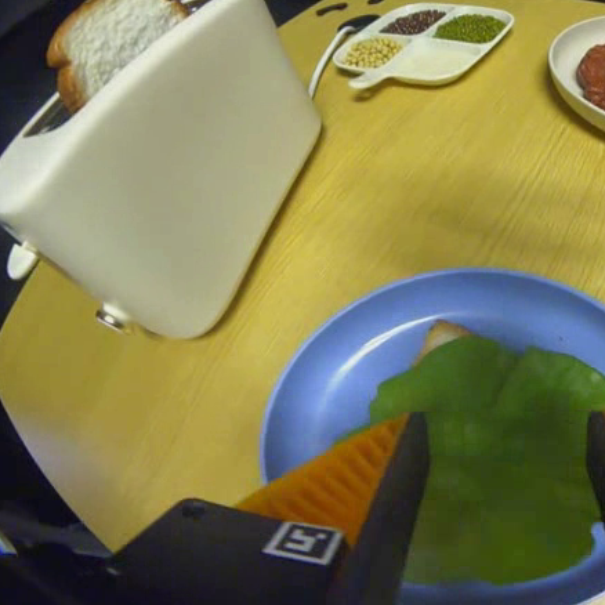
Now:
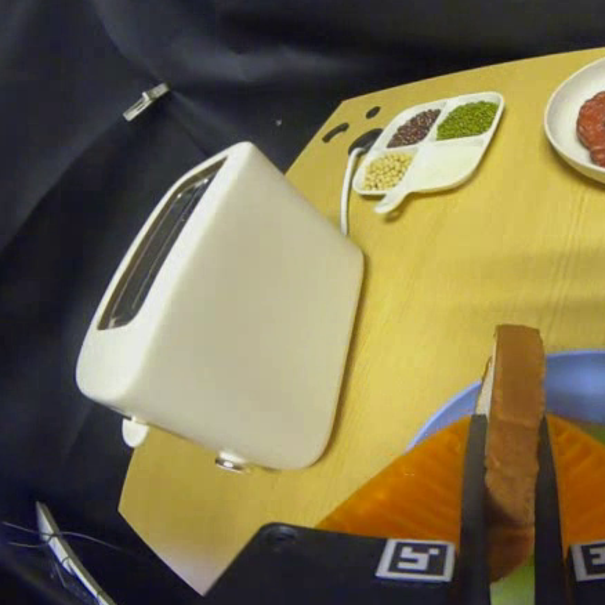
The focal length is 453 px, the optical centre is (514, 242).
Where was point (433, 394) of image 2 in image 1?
[350, 285]
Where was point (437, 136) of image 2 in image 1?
[435, 34]
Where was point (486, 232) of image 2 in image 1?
[454, 138]
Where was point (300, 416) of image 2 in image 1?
[200, 279]
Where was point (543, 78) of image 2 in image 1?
[560, 13]
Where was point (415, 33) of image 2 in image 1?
out of view
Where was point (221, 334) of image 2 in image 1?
[150, 166]
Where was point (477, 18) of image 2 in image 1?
out of view
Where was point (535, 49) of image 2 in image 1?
out of view
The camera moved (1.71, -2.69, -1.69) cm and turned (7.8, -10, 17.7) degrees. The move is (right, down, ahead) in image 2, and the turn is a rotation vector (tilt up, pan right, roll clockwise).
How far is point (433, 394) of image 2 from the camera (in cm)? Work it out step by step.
In image 1: (350, 285)
Lens distortion: too large to triangulate
Estimated depth ≈ 28.0 cm
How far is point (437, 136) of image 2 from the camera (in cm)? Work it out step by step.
In image 1: (435, 34)
Lens distortion: too large to triangulate
Estimated depth ≈ 46.2 cm
